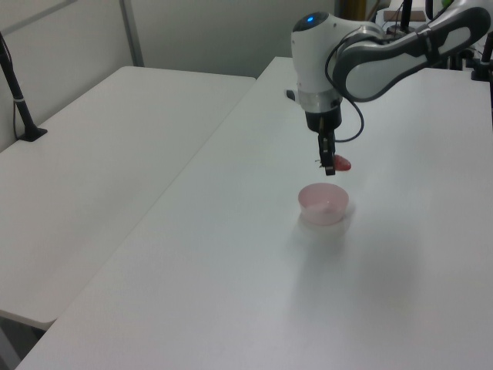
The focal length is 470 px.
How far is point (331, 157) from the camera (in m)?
0.992
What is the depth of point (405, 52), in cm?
77.0
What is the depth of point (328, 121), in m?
0.966
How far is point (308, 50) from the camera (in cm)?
86.4
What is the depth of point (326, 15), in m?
0.855
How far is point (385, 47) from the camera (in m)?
0.786
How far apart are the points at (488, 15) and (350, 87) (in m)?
0.236
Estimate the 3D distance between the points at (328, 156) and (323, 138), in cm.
3.9
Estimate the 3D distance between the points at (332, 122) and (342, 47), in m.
0.173
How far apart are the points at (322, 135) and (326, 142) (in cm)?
1.8
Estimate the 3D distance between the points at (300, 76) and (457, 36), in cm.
28.8
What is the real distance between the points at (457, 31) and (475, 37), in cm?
3.3
